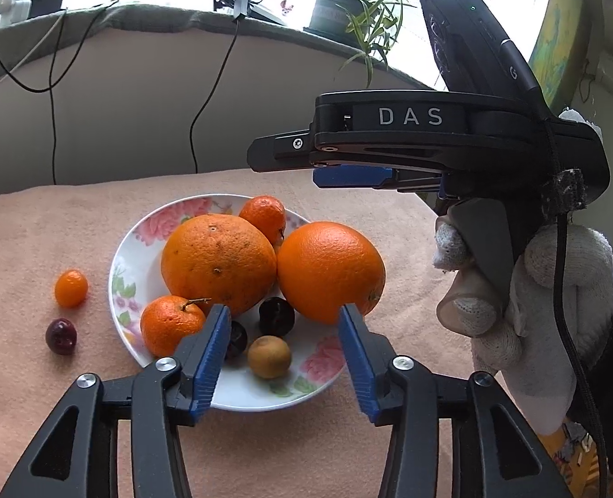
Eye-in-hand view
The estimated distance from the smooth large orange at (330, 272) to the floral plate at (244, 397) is 3 inches.
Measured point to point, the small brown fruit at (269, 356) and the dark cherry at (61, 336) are 5 inches apart.
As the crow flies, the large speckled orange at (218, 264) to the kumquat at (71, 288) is 4 inches.
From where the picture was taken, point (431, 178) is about 6 inches away.
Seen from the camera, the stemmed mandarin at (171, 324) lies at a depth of 5 inches.
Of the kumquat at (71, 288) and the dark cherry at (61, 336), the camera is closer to the dark cherry.
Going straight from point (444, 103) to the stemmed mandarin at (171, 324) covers 6 inches.
